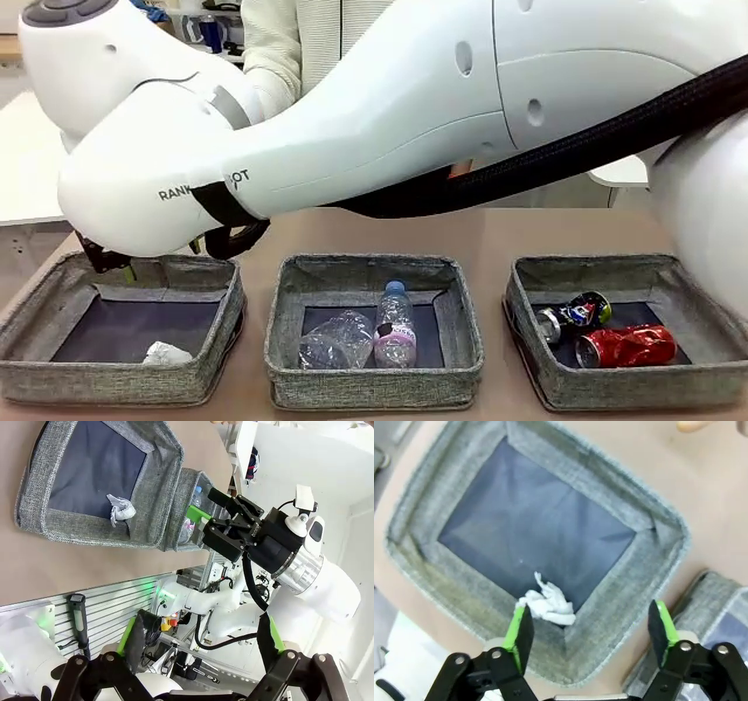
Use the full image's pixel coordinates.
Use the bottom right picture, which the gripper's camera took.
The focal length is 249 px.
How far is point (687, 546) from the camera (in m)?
0.231
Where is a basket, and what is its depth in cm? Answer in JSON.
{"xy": [645, 558], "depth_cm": 29.2}
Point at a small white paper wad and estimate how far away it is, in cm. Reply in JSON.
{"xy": [548, 604], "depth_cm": 29.1}
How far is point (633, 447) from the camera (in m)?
0.298
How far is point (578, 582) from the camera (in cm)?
30.4
